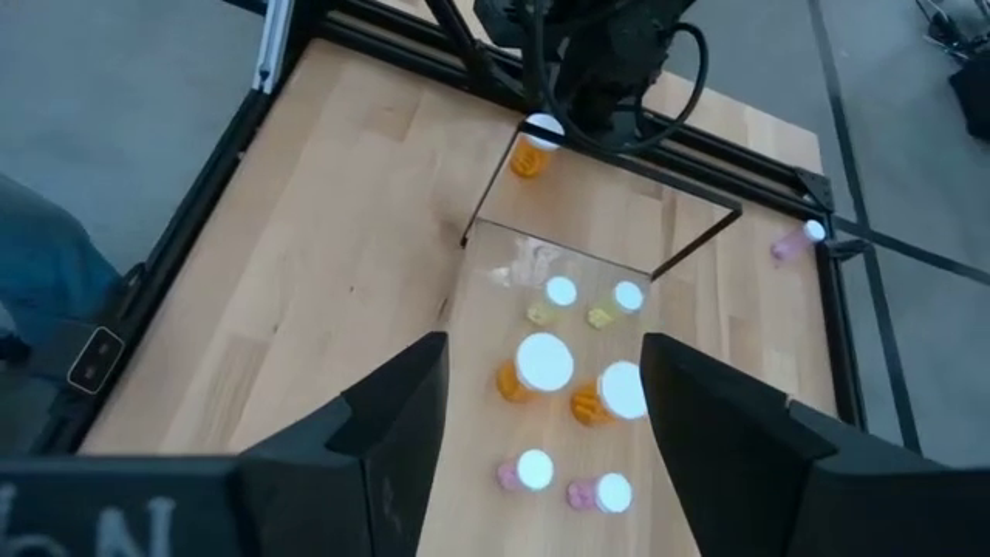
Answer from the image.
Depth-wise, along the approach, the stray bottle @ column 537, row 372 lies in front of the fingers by 0.230 meters.
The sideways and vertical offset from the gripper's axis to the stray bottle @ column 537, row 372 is 0.022 meters right and 0.142 meters down.
